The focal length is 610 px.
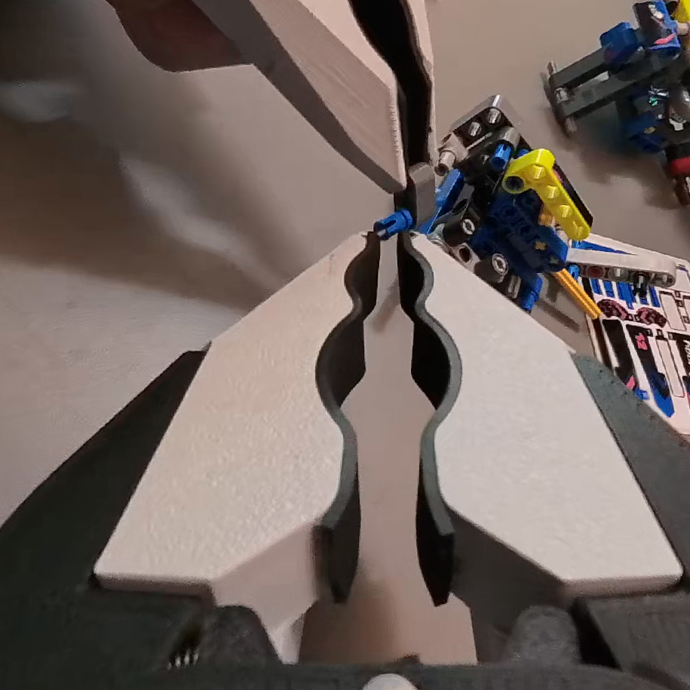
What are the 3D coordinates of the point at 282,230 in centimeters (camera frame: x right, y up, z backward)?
(-1.8, 3.6, -18.3)

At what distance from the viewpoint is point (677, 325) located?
25.2 cm

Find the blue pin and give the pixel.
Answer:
(390, 224)

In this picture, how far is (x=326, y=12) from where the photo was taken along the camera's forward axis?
11.1 centimetres

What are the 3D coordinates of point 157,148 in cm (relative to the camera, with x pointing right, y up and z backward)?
(-5.3, 5.8, -17.5)

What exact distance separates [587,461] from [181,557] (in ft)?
0.161

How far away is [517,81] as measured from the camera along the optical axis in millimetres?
268

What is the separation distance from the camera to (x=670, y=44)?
0.225m

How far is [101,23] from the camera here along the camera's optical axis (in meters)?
0.181

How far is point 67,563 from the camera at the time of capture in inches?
2.74

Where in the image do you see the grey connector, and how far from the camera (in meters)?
(421, 186), 0.143 meters

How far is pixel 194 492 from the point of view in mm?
76

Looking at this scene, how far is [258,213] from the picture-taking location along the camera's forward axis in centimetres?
18.2

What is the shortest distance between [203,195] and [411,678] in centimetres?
14.9
